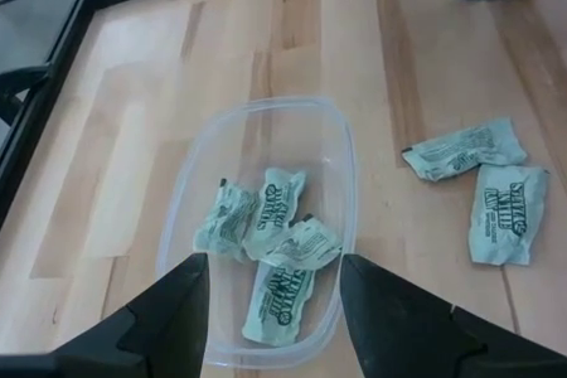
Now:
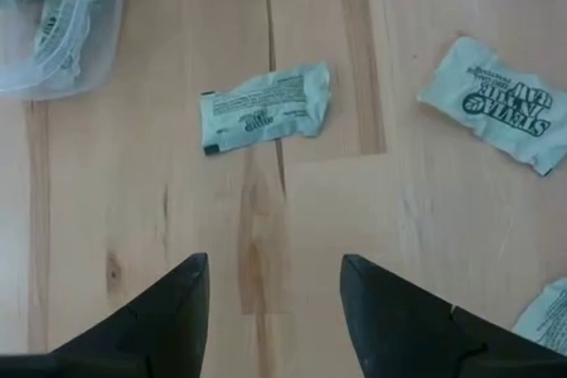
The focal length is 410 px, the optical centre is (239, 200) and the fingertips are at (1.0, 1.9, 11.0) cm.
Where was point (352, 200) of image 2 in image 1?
out of view
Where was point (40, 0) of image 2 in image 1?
[259, 256]
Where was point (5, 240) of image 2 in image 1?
out of view
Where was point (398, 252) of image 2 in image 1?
out of view
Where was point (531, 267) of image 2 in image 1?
out of view
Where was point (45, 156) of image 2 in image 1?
out of view
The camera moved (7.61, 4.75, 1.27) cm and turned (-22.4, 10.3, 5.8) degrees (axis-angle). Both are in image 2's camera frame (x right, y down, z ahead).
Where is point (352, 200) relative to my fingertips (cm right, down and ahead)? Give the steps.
Same point in image 1: out of view, so can't triangulate
Depth by eye ~ 17.1 cm
Right of the camera = (x - centre x) * depth / focal length = (352 - 239) * 17.1 / 410 = 4.7 cm
Down from the camera = (y - centre y) * depth / focal length = (200 - 200) * 17.1 / 410 = 0.0 cm
From the fingertips = (right, down, depth) - fingertips = (4.7, 0.0, 17.1) - (1.0, 1.9, 11.0) = (3.7, -1.9, 6.1) cm
Between the fingers? no
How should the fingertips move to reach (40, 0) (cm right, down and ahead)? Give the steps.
Same point in image 1: (259, 256)
Lens distortion: small
With the camera's turn undone = (259, 256) rotated by (22.4, -10.3, -5.8) degrees = (181, 94)
Disparity in x = 181 - 40 = 141 px
Pixels from centre = 181 - 239 = -58 px
Depth = (focal length * move right - pixels from centre * move ahead) / disparity = (410 * 7.61 - (-58) * 1.27) / 141 = (3120.1 - (-73.66)) / 141 = 3193.76 / 141 = 22.7 cm
Right of the camera ~ -11.1 cm
Down from the camera ~ -11.2 cm
From the fingertips = (right, down, depth) - fingertips = (-11.1, -11.2, 22.7) - (1.0, 1.9, 11.0) = (-12.1, -13.1, 11.7) cm
Between the fingers? no
